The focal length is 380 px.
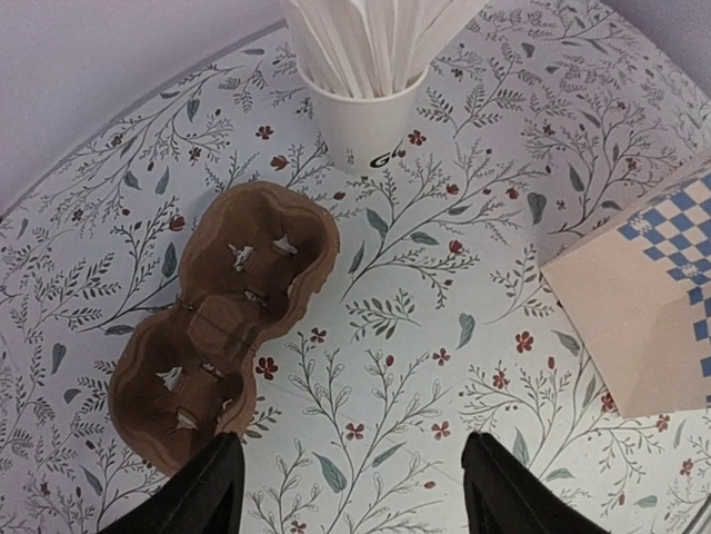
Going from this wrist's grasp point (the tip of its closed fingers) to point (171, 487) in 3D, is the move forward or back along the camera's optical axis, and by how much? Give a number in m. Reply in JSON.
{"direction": "back", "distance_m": 0.031}

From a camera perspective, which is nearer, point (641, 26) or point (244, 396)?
point (244, 396)

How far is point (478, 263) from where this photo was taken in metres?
0.29

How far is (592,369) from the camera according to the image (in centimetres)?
25.9

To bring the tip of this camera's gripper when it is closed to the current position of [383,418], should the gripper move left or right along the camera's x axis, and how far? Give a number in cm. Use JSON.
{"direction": "right", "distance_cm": 2.2}

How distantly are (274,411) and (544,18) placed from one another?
568mm

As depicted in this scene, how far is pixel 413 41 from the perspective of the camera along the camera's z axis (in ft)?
0.51

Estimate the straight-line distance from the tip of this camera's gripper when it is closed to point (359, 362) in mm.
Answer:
177

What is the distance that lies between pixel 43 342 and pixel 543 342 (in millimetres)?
448

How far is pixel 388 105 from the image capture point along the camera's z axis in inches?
8.64

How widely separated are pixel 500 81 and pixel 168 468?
46.0 centimetres

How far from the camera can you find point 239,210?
27.2cm

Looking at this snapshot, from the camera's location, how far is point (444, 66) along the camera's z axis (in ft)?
1.19

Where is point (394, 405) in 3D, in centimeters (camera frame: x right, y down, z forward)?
(3.1, 10.3, 25.8)

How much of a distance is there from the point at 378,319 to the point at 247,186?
138 millimetres

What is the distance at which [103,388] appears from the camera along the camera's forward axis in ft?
0.86

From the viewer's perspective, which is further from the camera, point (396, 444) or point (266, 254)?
point (266, 254)

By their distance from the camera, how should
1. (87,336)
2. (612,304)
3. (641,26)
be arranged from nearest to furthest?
(612,304) < (87,336) < (641,26)

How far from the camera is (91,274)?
0.30 m

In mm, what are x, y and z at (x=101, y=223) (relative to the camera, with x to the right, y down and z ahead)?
(-244, -38, 313)

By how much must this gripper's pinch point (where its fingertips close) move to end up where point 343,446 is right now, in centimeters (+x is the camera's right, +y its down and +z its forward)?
(-0.6, 8.0, 15.6)

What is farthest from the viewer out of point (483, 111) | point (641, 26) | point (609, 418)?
point (641, 26)

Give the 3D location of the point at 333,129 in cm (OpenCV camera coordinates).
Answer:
(-1.3, -9.2, 25.5)

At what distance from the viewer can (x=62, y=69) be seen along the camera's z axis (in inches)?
10.95

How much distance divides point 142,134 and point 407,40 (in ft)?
1.03

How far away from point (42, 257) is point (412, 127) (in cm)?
39.8

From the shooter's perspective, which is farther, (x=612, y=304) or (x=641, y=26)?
(x=641, y=26)
